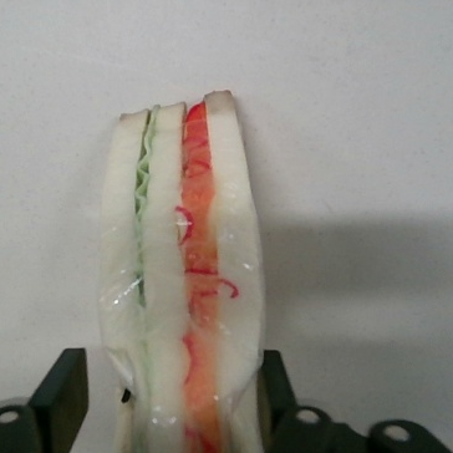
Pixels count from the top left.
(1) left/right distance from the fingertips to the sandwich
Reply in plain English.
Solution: The side-to-side move that centers the gripper on the sandwich is 0.003 m to the right.
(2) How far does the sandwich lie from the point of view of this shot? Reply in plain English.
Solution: The sandwich is at a depth of 0.142 m.
